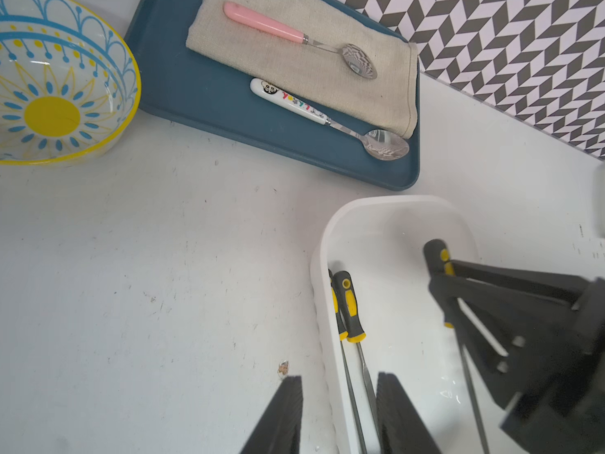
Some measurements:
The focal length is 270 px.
The tray located at (186, 89) lies at roughly 0.28m from the camera.
With respect to the gripper tips, the lateral displacement of the tray located at (186, 89) is 0.13m left.
On the wrist cam picture, the tray located at (186, 89) is away from where the fingers aim, vertically, by 0.07m up.
